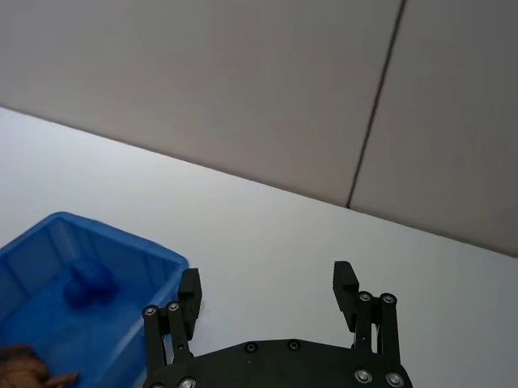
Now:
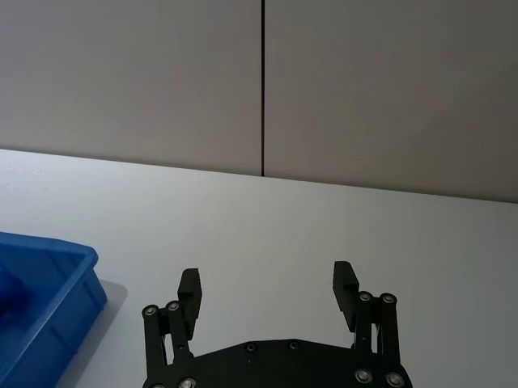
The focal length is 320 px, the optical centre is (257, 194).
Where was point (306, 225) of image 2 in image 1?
[394, 272]
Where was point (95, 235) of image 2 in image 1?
[178, 238]
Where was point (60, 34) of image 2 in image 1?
[181, 41]
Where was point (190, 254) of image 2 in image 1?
[269, 278]
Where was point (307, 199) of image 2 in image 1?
[397, 243]
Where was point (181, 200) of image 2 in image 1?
[264, 219]
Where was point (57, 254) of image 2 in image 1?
[151, 256]
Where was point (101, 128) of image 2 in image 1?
[196, 133]
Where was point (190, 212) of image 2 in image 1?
[272, 233]
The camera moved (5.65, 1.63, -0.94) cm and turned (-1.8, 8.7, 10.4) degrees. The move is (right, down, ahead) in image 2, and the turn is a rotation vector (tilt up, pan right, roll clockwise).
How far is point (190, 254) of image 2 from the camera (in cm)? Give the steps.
Same point in image 1: (269, 278)
Lens distortion: small
With the camera's turn undone = (269, 278) rotated by (1.8, -8.7, -10.4) degrees = (235, 268)
Disparity in x = 235 - 190 = 45 px
Pixels from centre = 235 - 257 = -22 px
Depth = (focal length * move right - pixels from centre * move ahead) / disparity = (320 * 5.65 - (-22) * (-0.94)) / 45 = (1808 - 20.68) / 45 = 1787.32 / 45 = 39.7 cm
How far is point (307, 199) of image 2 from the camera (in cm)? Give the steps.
Same point in image 1: (397, 243)
Lens distortion: small
With the camera's turn undone = (397, 243) rotated by (1.8, -8.7, -10.4) degrees = (347, 210)
Disparity in x = 347 - 307 = 40 px
Pixels from centre = 347 - 257 = 90 px
Depth = (focal length * move right - pixels from centre * move ahead) / disparity = (320 * 5.65 - 90 * (-0.94)) / 40 = (1808 - (-84.6)) / 40 = 1892.6 / 40 = 47.3 cm
